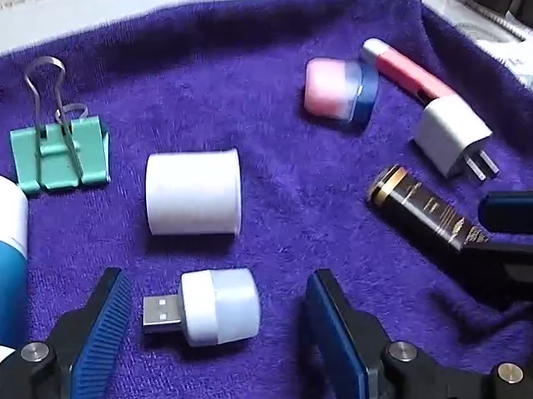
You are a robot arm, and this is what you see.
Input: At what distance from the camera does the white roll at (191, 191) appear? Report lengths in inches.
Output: 5 inches, roughly.
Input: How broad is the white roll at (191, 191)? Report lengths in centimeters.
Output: The white roll at (191, 191): about 3 centimeters.
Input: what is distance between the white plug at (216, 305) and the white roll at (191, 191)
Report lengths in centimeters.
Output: Best guess: 4 centimeters.
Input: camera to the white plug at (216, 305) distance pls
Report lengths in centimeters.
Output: Estimated at 10 centimeters.
